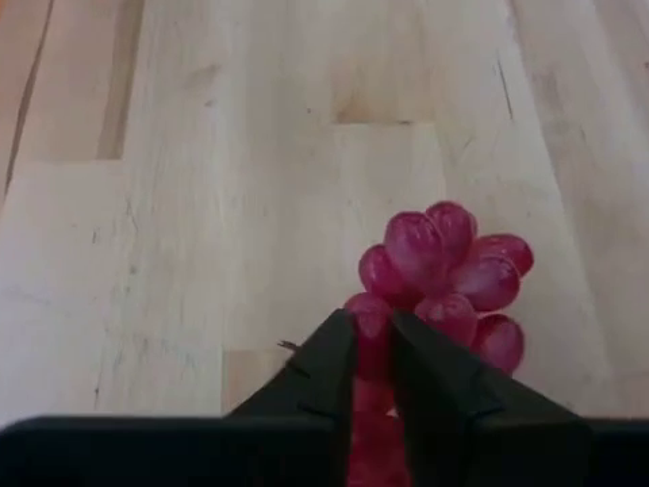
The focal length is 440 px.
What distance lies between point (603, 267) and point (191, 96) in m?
0.181

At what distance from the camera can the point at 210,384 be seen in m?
0.146

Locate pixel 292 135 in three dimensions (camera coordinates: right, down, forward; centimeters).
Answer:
(-1.3, -4.5, 18.4)

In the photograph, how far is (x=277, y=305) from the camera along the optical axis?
0.513 ft

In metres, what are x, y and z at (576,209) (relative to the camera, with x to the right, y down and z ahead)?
(0.100, -0.014, 0.171)

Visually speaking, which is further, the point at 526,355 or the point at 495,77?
the point at 495,77

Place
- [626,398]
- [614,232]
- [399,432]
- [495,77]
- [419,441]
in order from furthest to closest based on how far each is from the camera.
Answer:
[495,77] > [614,232] > [626,398] > [399,432] > [419,441]

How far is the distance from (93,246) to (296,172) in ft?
0.269

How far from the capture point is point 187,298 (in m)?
0.157

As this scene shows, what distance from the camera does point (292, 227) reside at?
0.551 ft

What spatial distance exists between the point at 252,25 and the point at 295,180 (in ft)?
0.288

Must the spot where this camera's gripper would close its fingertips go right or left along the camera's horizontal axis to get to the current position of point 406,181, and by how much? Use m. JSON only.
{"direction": "right", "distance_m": 0.021}

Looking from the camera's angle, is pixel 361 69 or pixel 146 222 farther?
pixel 361 69

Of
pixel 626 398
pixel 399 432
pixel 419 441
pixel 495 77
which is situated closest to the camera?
pixel 419 441

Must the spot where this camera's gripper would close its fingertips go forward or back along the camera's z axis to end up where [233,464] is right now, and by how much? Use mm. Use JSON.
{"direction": "back", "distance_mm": 73}

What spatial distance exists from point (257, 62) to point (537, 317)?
0.158 m

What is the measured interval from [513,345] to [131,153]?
15.9 cm

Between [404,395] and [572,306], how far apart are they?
0.333 feet

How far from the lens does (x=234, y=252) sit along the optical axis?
16.4 cm

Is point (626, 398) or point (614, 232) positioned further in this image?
point (614, 232)

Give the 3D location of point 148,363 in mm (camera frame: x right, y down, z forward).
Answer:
(-60, 41, 149)

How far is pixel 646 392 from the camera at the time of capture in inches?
5.71

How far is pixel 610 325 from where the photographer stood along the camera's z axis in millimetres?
154

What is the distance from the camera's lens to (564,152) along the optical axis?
0.596 ft

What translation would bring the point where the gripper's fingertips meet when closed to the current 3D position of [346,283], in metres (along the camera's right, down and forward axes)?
(-0.004, -0.006, 0.050)

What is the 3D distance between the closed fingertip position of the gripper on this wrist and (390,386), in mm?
16

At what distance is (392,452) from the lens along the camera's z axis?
0.100 meters
